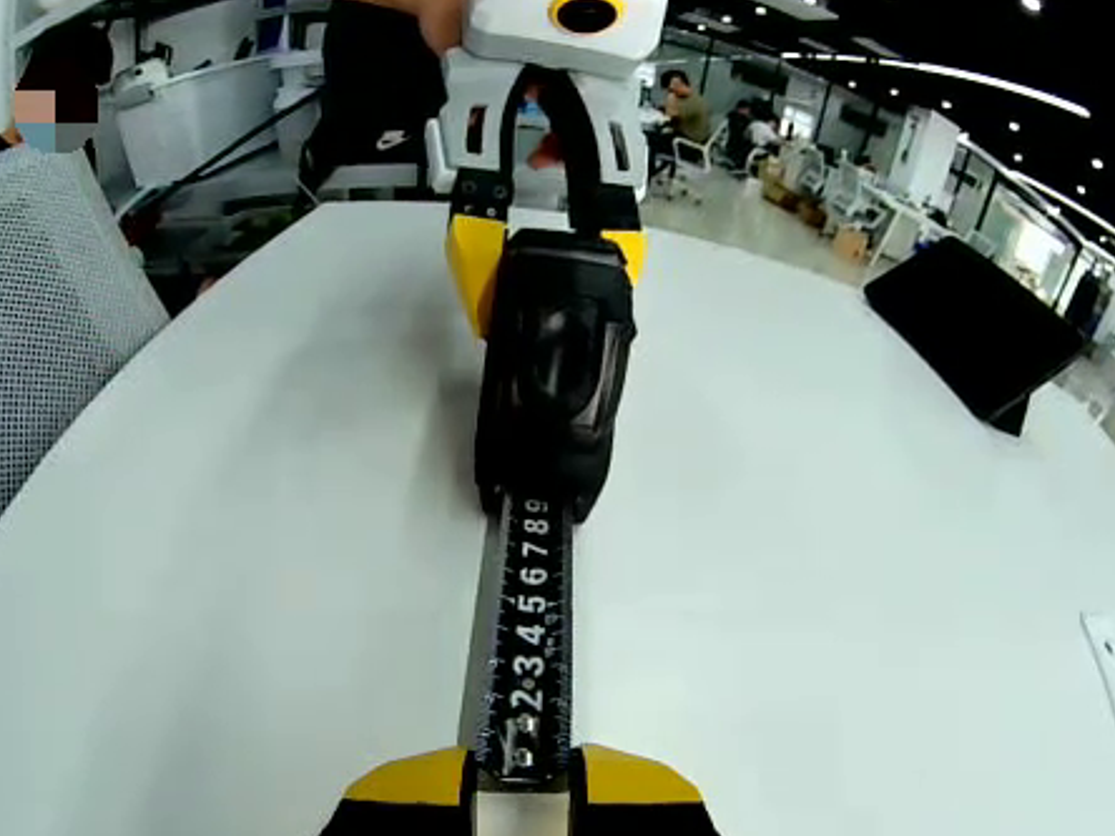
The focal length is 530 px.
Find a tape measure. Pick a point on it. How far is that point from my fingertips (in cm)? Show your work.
Where the fingertips would meet: pixel (538, 732), depth ≈ 12.5 cm
Tape measure: pixel (526, 731), depth ≈ 11.9 cm
Forward = object depth − fingertip depth = 11.9 − 12.5 = -0.6 cm
Right of the fingertips ≈ -0.3 cm
Down from the fingertips ≈ -0.3 cm
Straight-line distance = √(forward² + right² + down²) = √((-0.6)² + (-0.3)² + (-0.3)²) = 0.7 cm
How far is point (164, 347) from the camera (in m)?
0.26
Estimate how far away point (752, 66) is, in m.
3.75
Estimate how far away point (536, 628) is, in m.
0.14
